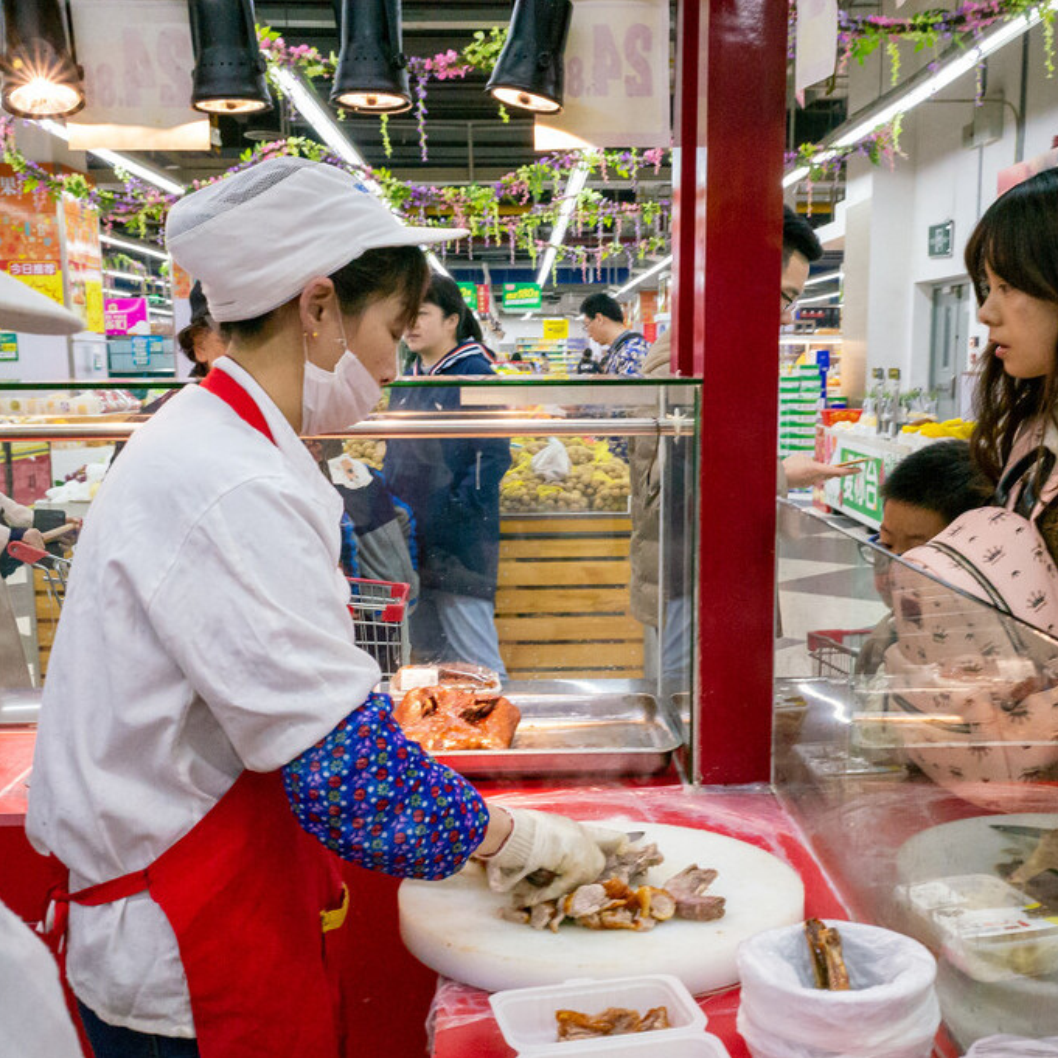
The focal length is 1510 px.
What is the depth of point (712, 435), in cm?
182.4
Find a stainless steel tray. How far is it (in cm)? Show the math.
Position in the image: (578, 738)
Opposite edges: (435, 754), (675, 726)
Span in the image = sqrt((675 - 435)^2 + (754 - 726)^2) = 242 px
Actual span: about 31.8 cm
Depth = focal length * actual span / span in the image = 1510 * 31.8 / 242 = 198.4 cm
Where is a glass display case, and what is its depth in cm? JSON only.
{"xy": [449, 535], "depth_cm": 204.9}
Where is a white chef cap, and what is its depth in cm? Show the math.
Position in the image: (277, 232)
Opposite edges: (170, 250), (468, 232)
Span in the image = sqrt((468 - 170)^2 + (250 - 232)^2) = 299 px
Actual span: about 26.4 cm
Depth = focal length * actual span / span in the image = 1510 * 26.4 / 299 = 133.3 cm
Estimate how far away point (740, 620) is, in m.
1.860
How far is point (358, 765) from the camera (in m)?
1.247
